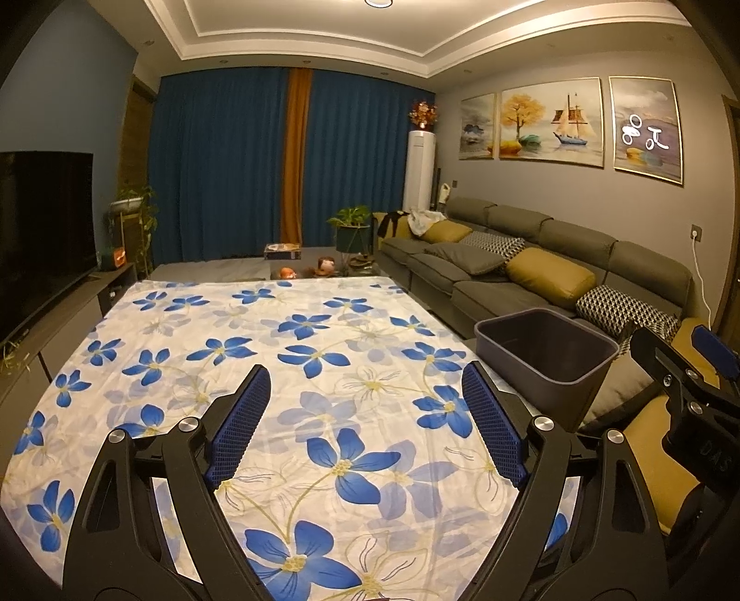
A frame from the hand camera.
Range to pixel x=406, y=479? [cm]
24.6 cm
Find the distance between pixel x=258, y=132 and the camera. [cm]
277.0 cm
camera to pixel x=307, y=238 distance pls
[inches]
136.8 in
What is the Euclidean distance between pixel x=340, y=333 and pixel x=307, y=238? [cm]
313.0 cm
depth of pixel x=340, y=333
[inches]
20.8 in
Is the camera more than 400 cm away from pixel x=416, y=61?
no
